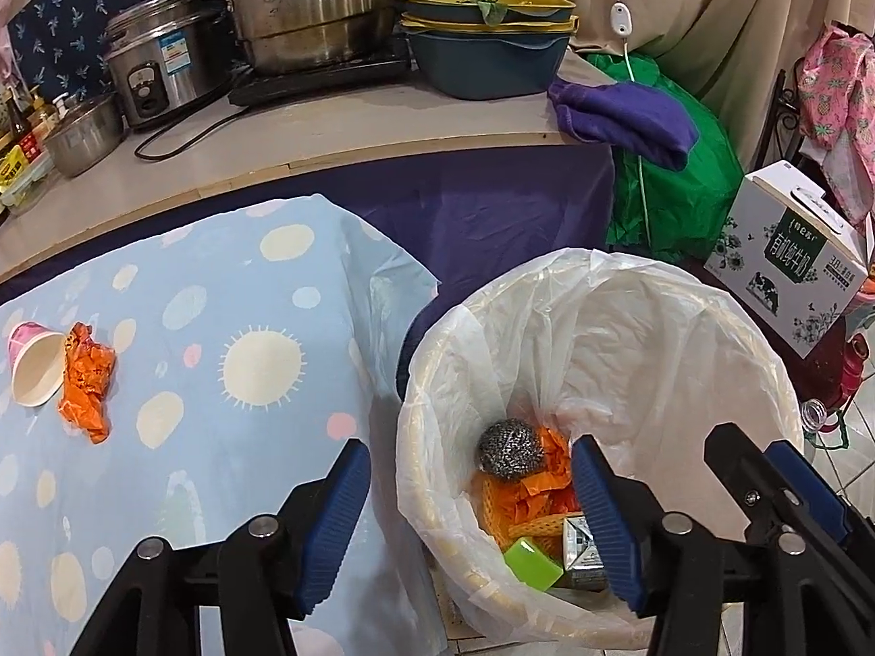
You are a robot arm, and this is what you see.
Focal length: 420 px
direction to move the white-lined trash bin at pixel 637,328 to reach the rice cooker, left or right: left
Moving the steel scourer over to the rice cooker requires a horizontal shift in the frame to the left.
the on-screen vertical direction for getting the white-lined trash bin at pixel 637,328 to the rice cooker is up
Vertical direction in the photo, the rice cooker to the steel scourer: down.
